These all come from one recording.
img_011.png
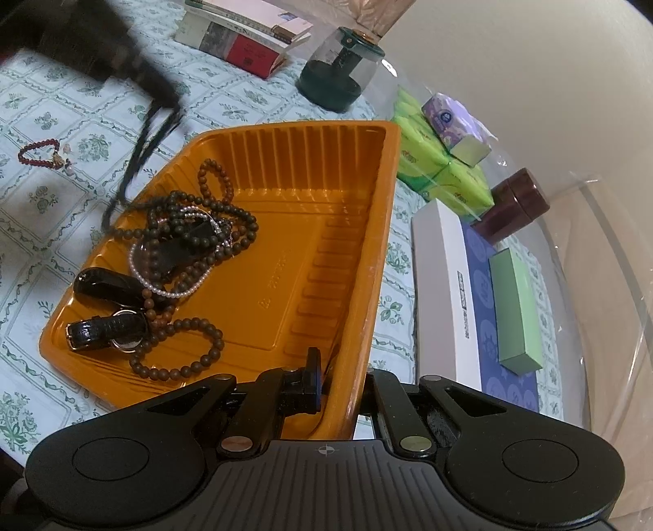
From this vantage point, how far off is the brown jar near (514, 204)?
530 mm
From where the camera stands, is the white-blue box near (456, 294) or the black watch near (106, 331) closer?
the black watch
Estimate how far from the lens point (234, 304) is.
207 mm
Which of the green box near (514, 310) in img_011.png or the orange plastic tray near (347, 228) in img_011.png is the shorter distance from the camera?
the orange plastic tray
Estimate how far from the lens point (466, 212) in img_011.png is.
527 mm
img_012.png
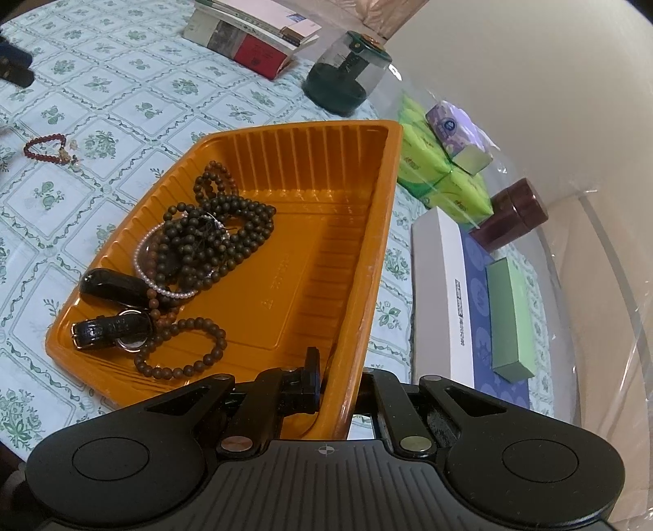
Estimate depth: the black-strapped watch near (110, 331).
163 mm
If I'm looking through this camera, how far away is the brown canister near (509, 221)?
553 mm
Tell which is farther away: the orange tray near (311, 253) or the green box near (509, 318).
the green box
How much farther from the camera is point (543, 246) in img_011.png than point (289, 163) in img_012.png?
766 mm
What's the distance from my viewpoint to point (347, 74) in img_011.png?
453 mm
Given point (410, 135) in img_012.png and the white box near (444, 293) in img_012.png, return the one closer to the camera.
the white box near (444, 293) in img_012.png
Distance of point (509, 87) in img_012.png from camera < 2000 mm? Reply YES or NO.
YES
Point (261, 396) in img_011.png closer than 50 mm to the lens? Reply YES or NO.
NO
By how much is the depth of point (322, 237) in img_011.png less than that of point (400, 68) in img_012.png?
804 mm
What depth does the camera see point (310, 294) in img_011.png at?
205 mm
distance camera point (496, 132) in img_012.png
1129 mm
